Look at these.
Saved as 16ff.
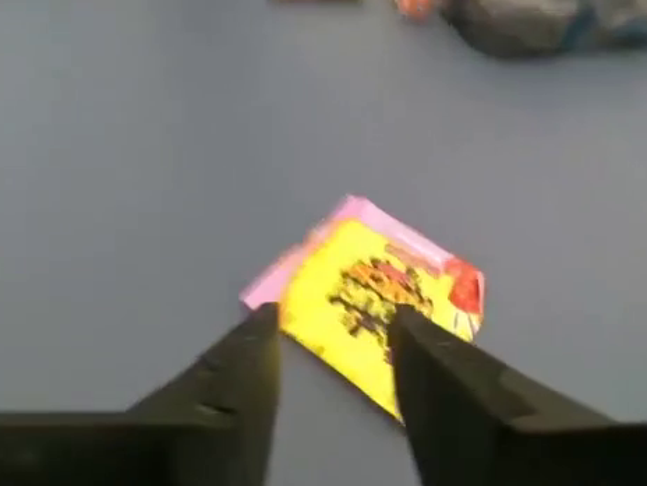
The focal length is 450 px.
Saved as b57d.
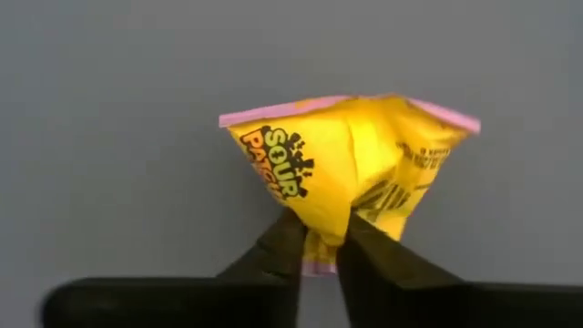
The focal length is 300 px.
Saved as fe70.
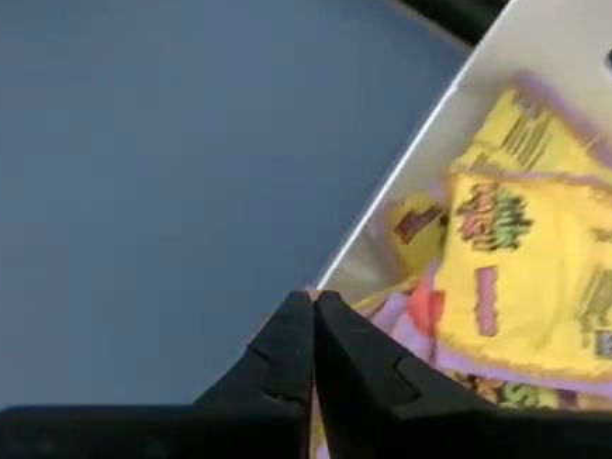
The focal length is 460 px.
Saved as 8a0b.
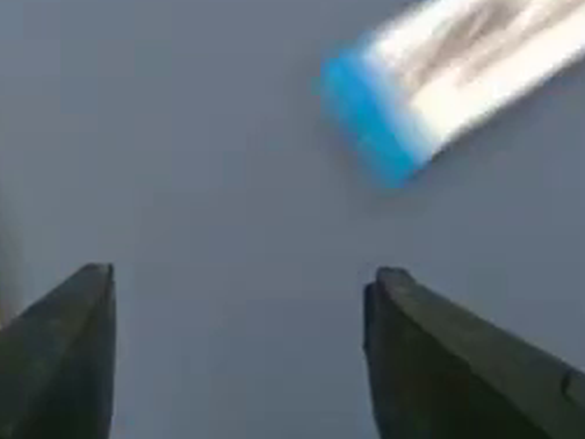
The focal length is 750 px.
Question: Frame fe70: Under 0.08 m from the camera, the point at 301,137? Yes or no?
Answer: no

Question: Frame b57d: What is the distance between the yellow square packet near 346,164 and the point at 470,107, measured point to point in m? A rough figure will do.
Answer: 0.07 m

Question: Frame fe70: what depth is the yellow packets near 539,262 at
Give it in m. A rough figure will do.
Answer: 0.16 m

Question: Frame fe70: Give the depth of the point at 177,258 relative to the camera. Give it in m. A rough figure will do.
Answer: 0.20 m

